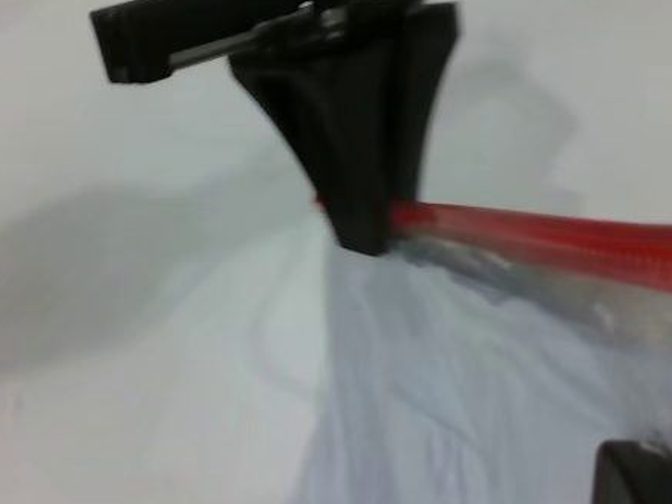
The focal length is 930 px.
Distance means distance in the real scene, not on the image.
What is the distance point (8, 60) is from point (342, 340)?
365 millimetres

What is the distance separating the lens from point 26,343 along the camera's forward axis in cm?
51.4

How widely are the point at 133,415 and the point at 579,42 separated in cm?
30.4

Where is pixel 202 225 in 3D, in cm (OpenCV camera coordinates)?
(-7.5, -1.5, 51.9)

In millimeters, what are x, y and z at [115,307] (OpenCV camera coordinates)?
(-121, 30, 508)

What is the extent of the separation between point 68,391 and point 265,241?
0.130m

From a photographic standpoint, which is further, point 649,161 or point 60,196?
point 60,196

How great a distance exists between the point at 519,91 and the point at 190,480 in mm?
261

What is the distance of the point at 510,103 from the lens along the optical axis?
49.6cm

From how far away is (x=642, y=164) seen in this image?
1.481 ft

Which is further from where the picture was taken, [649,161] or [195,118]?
[195,118]

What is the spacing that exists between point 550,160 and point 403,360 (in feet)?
0.428

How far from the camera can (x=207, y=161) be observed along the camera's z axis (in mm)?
543

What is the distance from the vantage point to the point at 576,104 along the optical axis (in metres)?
0.482

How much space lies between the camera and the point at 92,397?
0.481 metres

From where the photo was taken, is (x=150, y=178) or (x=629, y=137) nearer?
(x=629, y=137)

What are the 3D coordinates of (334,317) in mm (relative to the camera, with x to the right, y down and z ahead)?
(-1, 32, 454)

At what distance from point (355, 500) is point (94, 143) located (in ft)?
0.985

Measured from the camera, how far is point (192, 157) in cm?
54.9

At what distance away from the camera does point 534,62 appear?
505 mm

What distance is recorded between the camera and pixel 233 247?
19.80 inches
